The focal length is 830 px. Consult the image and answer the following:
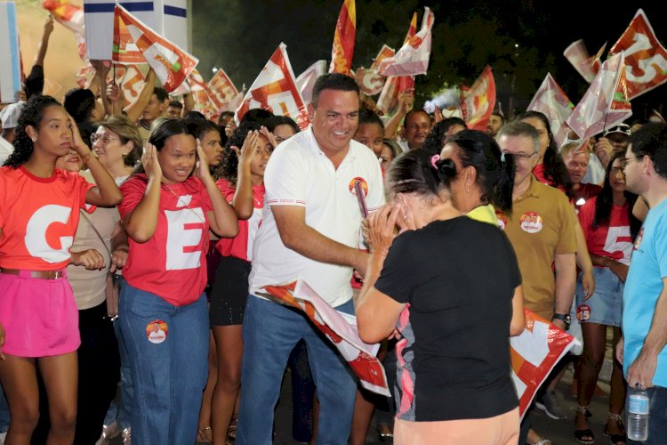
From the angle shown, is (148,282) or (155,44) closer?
(148,282)

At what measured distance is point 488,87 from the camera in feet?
36.4

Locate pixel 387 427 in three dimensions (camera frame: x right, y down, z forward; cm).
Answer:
(45, 171, 687)

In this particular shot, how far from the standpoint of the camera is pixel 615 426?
693cm

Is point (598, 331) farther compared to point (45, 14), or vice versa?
point (45, 14)

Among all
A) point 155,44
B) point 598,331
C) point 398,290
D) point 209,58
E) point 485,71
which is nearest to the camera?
point 398,290

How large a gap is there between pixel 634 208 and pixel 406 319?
147 inches

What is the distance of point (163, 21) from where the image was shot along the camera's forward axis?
10969 mm

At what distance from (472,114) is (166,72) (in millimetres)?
4355

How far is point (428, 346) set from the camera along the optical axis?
3.38 m

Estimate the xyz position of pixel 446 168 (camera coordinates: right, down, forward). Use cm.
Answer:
(50, -24, 364)

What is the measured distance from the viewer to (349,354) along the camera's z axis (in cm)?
411

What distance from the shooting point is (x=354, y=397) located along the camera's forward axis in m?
5.34

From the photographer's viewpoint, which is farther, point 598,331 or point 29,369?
point 598,331

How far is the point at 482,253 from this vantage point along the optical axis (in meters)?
3.38

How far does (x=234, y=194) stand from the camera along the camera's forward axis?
612 centimetres

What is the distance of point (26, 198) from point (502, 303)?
2.95 m

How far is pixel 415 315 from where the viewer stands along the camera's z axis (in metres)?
3.40

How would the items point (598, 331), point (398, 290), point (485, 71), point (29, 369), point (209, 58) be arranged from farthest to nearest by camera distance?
point (209, 58) → point (485, 71) → point (598, 331) → point (29, 369) → point (398, 290)

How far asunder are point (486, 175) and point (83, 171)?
350 centimetres

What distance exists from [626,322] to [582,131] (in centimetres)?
470

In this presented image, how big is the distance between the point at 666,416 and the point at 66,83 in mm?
20062

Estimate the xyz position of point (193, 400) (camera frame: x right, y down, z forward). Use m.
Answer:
(-0.91, 1.15, 5.36)
